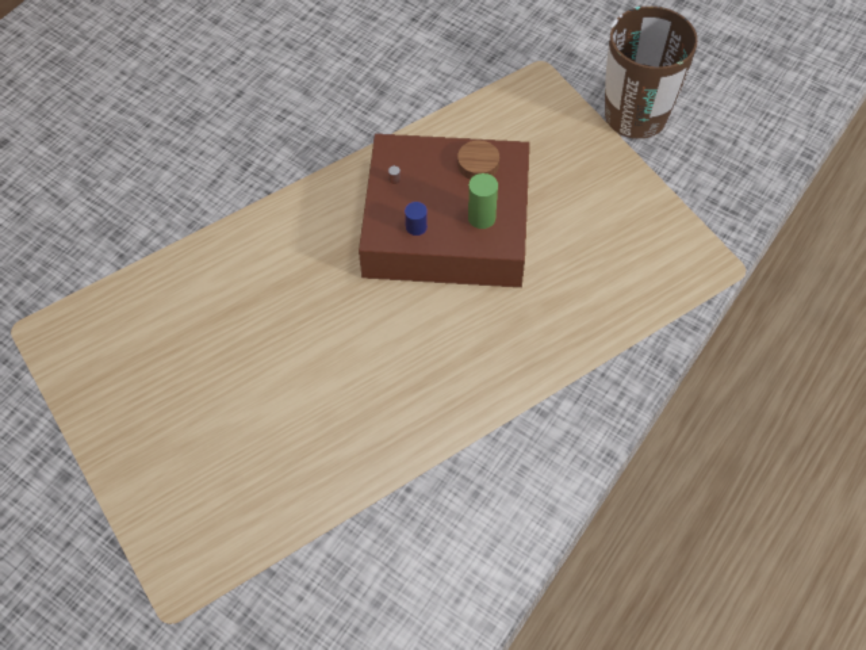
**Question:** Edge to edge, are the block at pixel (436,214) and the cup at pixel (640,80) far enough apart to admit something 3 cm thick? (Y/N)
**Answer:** Y

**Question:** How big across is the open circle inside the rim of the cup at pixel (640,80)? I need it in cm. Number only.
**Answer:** 5

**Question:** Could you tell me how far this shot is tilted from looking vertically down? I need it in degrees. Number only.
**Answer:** 31

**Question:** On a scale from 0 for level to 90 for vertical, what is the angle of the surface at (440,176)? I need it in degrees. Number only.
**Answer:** 0

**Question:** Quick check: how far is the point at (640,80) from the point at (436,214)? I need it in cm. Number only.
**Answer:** 15

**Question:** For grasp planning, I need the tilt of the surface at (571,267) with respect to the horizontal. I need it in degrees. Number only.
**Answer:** 0

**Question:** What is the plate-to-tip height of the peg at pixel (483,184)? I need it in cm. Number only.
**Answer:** 3

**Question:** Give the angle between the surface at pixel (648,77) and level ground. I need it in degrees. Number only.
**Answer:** 88

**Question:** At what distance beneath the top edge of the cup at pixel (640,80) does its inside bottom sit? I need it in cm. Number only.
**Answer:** 7

